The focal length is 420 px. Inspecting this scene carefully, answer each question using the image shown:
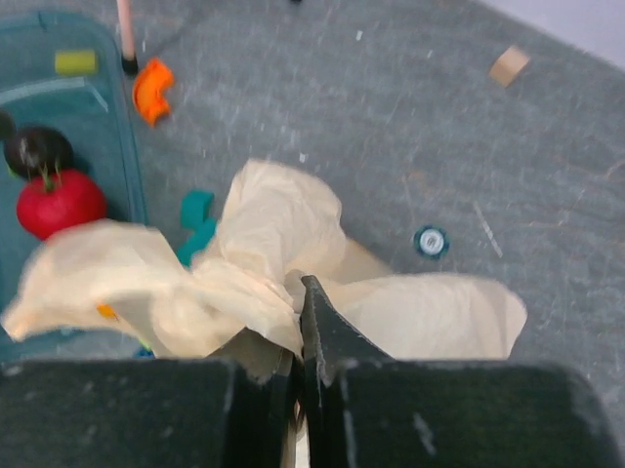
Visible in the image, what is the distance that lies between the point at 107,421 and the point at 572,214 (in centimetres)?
56.8

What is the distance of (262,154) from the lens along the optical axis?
0.506 meters

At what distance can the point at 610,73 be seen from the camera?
0.568m

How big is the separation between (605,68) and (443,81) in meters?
0.226

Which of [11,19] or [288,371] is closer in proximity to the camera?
[288,371]

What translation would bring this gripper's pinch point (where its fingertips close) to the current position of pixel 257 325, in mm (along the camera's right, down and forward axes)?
(-9, 4, -51)

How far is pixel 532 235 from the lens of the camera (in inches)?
19.22

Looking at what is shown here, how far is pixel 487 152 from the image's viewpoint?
1.707ft

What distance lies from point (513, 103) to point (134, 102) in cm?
47.8

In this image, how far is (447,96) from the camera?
0.545m

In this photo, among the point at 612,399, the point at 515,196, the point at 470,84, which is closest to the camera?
the point at 612,399

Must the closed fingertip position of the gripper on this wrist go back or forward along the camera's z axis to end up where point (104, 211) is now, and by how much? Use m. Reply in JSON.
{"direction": "forward", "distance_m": 0.285}

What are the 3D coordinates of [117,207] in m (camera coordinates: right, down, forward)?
(-0.223, -0.031, 0.477)

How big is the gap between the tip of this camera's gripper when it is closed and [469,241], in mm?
380

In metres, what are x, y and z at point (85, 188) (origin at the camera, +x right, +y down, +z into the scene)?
(-0.228, -0.046, 0.416)

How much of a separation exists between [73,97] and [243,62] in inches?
8.59

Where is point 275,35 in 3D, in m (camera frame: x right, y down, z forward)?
(-0.049, -0.267, 0.565)

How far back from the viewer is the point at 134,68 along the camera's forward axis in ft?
1.728

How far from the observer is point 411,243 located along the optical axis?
478mm

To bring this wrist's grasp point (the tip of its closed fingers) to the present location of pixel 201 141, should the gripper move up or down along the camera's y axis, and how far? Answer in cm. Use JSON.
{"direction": "up", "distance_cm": 12.9}

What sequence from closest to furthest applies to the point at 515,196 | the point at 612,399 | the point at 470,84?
1. the point at 612,399
2. the point at 515,196
3. the point at 470,84

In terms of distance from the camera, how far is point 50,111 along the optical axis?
1.684 feet

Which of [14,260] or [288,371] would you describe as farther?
[14,260]

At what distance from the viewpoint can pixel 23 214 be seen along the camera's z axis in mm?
401

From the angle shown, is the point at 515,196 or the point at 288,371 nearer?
the point at 288,371

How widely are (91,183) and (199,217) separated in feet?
0.374

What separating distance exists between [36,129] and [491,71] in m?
0.550
